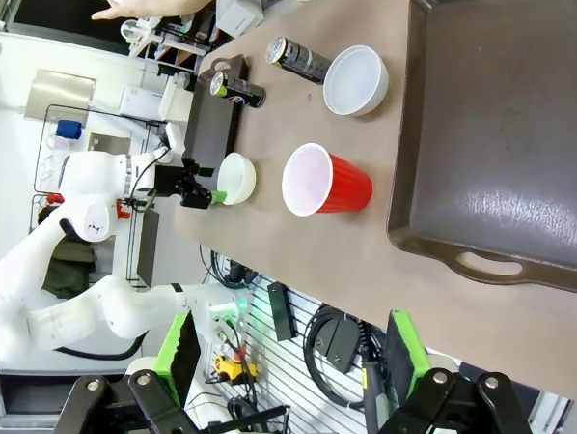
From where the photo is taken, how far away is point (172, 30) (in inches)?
96.21

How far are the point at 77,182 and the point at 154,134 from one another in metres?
3.670

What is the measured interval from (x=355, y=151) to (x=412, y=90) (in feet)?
0.452

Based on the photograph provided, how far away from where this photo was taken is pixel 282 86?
709mm

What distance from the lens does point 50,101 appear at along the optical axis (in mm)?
3123

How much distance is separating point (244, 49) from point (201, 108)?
25.1cm

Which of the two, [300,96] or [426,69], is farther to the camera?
[300,96]

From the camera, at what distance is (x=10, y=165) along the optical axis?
3.023m

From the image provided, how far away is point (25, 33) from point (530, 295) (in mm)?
4507

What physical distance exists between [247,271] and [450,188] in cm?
68.8

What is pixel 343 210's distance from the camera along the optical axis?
0.494 meters

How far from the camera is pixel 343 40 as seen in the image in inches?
22.82

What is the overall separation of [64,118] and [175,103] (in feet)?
4.874

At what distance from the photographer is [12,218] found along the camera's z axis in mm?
3164

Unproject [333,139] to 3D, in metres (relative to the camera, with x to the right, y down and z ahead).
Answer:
(0.076, -0.131, 0.583)

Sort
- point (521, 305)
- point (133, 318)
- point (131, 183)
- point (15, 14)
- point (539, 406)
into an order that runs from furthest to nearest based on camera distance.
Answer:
point (15, 14), point (133, 318), point (131, 183), point (539, 406), point (521, 305)

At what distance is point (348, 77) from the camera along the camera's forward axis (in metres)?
0.542

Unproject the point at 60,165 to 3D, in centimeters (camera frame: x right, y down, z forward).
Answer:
(-258.7, -58.9, 336.7)

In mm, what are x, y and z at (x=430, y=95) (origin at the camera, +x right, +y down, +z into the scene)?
(197, -168, 438)

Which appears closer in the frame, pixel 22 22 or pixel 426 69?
pixel 426 69

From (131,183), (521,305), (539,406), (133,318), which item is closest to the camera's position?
(521,305)

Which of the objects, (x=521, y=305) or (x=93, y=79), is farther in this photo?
(x=93, y=79)

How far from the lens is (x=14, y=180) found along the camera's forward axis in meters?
3.094
